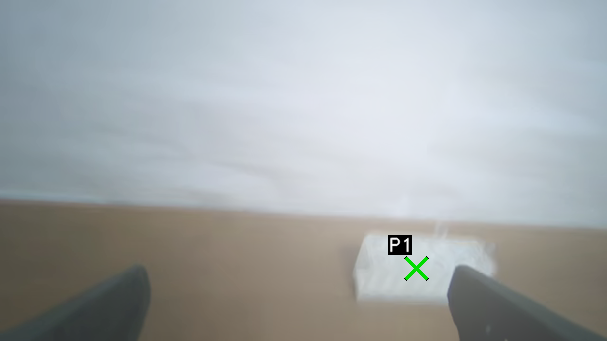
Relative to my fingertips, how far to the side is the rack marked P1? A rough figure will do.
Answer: 16 cm to the right.
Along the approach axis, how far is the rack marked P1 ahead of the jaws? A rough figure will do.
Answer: 25 cm.
